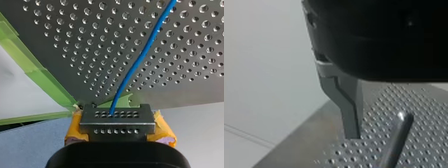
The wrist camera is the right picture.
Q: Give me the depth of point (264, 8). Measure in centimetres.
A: 131.5 cm
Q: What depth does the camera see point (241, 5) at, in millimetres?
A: 1348 mm
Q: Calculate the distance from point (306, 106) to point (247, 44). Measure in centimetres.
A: 28.8 cm
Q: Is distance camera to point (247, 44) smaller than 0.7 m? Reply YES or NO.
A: NO
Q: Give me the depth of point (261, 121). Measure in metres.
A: 1.505 m
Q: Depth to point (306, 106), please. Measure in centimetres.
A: 140.3 cm
